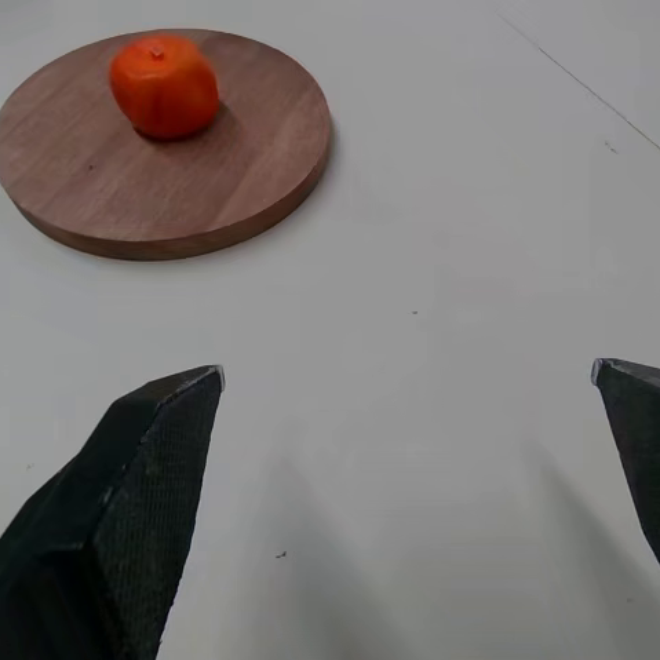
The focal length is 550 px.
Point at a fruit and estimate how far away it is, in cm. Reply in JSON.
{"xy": [164, 86], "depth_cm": 20.4}
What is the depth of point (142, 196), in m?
0.209
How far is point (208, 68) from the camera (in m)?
0.219
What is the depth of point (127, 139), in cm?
22.6
